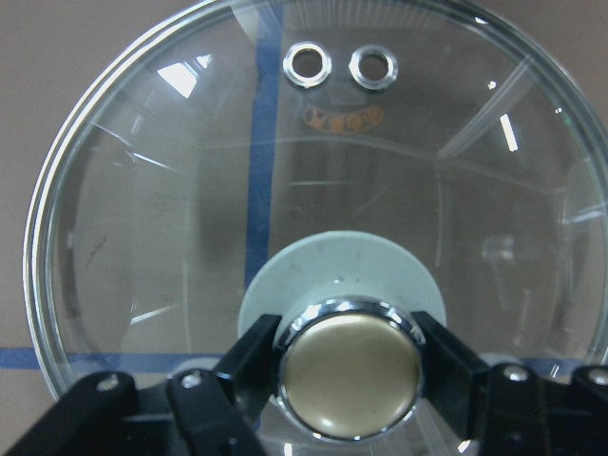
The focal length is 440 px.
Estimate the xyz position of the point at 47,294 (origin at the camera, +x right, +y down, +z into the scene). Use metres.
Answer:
(-0.102, 0.027, 0.172)

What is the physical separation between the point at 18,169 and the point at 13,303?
0.059m

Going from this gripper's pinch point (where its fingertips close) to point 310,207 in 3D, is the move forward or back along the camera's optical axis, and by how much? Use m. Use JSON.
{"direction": "forward", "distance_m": 0.038}

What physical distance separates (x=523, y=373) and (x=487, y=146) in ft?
0.371

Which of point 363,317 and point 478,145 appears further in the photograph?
point 478,145

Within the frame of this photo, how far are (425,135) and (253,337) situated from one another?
11.7 centimetres

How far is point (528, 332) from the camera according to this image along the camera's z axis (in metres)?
0.216

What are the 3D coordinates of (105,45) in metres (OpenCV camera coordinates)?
(-0.081, -0.071, 0.174)

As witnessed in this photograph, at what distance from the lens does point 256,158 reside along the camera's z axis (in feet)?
0.623

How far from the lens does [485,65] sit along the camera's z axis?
0.182m

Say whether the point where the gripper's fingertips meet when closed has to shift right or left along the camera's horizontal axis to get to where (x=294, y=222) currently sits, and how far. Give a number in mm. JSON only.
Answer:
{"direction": "left", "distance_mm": 19}

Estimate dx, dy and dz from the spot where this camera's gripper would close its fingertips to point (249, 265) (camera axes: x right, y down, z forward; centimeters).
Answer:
(-4.0, -2.1, 4.1)

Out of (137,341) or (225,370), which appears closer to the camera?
(225,370)

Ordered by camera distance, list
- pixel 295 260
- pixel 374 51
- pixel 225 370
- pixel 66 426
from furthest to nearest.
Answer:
1. pixel 374 51
2. pixel 295 260
3. pixel 225 370
4. pixel 66 426

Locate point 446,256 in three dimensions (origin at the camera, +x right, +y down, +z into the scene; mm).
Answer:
(63, 14, 207)

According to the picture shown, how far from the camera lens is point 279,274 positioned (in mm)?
140

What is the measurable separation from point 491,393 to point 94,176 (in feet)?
0.531

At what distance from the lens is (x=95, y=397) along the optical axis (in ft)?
0.304

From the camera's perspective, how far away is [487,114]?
18.6 centimetres

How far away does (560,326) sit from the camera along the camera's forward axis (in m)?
0.215

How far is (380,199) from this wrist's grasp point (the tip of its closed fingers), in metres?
0.068

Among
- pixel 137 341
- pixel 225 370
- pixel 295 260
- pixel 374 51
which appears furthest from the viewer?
pixel 137 341

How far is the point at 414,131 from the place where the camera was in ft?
0.631

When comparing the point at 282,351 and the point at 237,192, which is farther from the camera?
the point at 237,192

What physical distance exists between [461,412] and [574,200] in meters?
0.142

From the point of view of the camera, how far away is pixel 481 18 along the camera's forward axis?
171 mm

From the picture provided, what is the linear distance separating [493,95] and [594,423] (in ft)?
0.443
